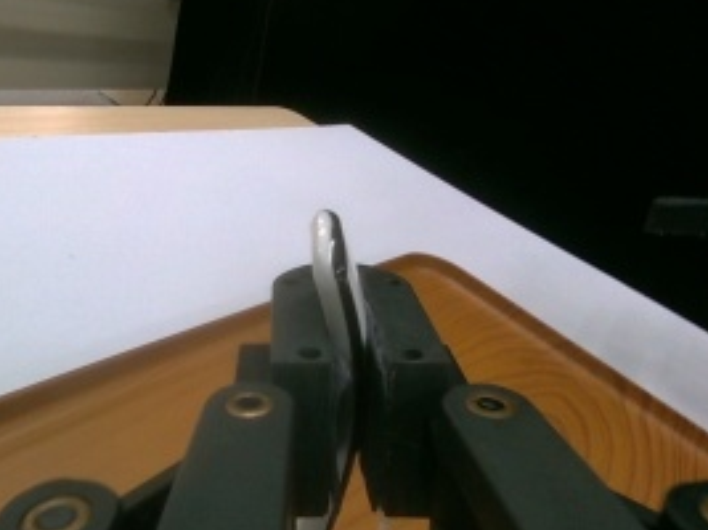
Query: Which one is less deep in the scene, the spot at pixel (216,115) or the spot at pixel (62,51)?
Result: the spot at pixel (216,115)
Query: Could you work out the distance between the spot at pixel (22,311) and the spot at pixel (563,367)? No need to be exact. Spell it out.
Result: thirty-three centimetres
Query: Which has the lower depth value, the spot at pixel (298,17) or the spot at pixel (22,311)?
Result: the spot at pixel (22,311)
